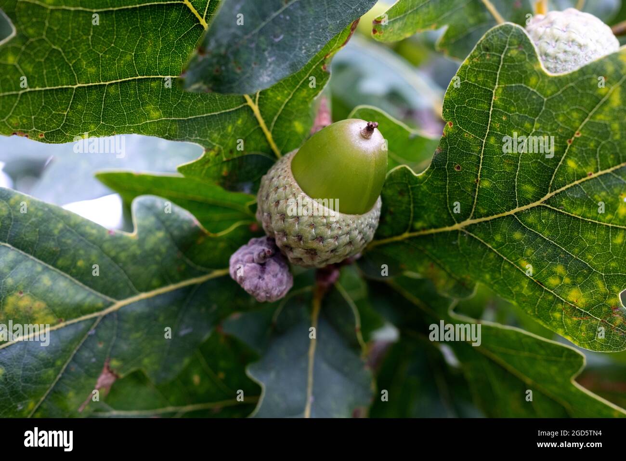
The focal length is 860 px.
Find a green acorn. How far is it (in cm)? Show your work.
Location: (325, 194)
Opposite edges: (287, 255), (371, 122)
Size in the image = sqrt((371 - 287)^2 + (255 - 122)^2) = 157 px
Physical size ≈ 2.5 cm
Distance from the camera = focal length * physical size / size in the image = 860 * 2.5 / 157 = 13.7 cm
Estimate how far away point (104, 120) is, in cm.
13.7
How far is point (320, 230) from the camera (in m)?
0.14
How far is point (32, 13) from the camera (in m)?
0.12
